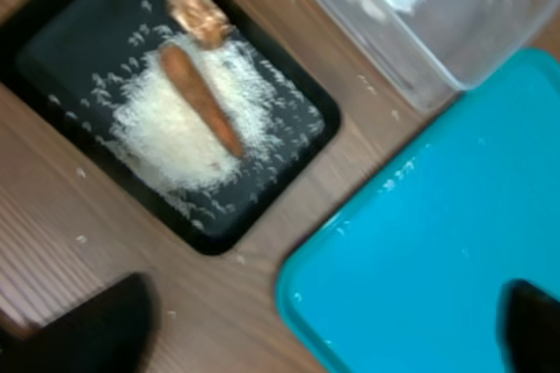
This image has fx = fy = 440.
### How far is the fingertip position from the black tray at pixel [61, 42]? Answer in centimetres. A rough figure will do. Leave out the unit.
40

